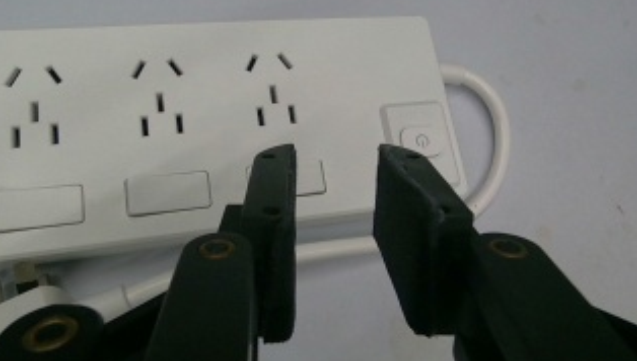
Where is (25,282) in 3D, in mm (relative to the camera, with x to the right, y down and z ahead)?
(-100, 35, 146)

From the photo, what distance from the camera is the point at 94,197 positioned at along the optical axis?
15.1cm

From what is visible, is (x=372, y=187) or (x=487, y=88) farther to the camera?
(x=487, y=88)

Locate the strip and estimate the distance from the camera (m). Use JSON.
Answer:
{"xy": [161, 126], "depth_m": 0.161}

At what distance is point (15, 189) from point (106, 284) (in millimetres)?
47

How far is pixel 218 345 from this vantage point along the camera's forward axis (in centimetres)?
5.7

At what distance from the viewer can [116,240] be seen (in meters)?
0.15

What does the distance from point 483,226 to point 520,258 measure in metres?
0.14

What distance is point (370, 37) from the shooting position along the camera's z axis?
187 millimetres

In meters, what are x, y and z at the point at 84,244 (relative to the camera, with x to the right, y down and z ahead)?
(-0.080, 0.022, 0.147)

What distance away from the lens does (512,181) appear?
0.691 ft

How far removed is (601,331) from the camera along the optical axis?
59mm

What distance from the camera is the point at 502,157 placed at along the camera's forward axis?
208mm

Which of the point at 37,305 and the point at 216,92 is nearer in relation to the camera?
the point at 37,305

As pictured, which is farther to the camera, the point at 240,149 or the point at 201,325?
the point at 240,149

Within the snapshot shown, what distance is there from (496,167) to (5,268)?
20.7cm

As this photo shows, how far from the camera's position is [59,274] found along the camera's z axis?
164mm

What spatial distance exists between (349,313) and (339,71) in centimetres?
10.0
